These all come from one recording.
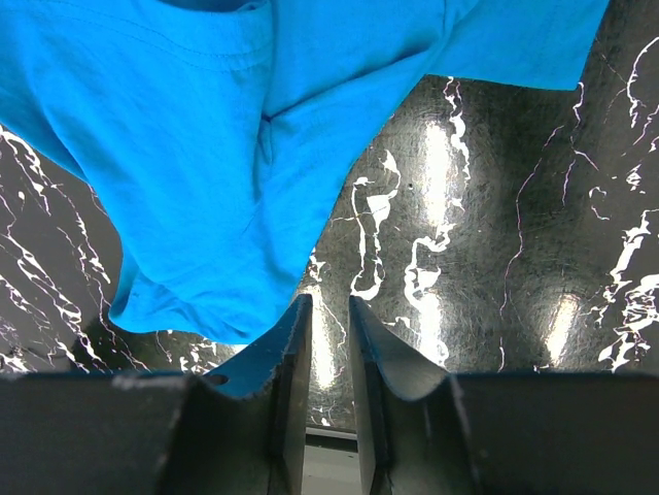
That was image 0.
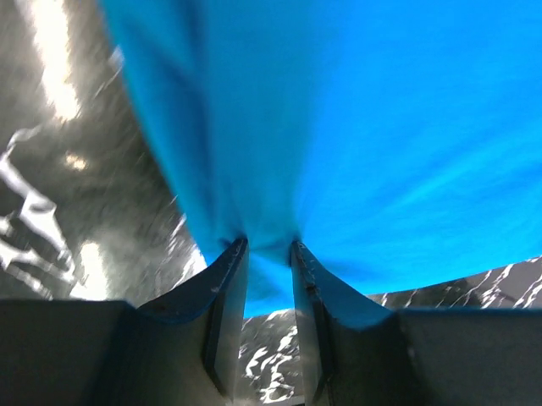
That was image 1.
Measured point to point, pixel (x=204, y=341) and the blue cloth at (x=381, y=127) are 102mm apart.
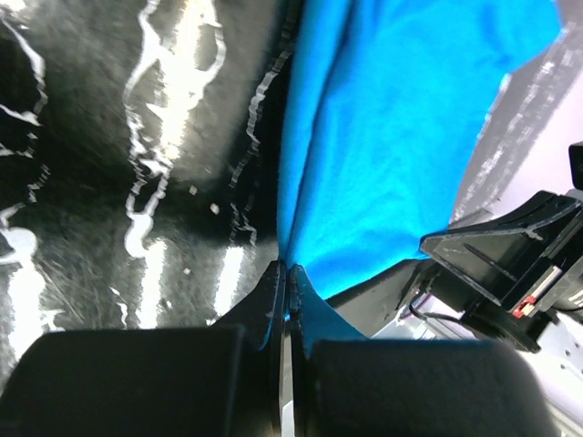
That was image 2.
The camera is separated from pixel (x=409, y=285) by 468mm.
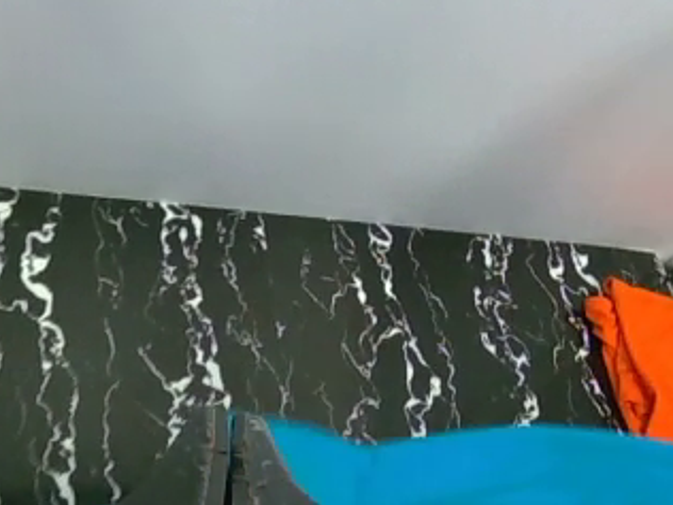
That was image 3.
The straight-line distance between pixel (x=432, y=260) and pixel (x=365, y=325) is 126mm.
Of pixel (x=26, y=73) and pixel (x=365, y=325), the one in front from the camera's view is pixel (x=26, y=73).
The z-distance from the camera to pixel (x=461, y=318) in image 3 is 857mm.
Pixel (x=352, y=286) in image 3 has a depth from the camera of 823mm.
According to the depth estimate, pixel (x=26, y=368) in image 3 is 640mm from the camera.
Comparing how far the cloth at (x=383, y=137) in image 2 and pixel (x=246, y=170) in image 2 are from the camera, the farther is the cloth at (x=383, y=137) in image 2.
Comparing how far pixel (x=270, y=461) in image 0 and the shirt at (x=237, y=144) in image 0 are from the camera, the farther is the shirt at (x=237, y=144) in image 0.
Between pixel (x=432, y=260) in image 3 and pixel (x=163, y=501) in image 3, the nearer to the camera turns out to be pixel (x=163, y=501) in image 3.
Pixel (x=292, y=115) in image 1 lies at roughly 118mm from the camera.
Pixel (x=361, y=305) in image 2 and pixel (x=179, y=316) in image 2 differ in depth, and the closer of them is pixel (x=179, y=316) in image 2.
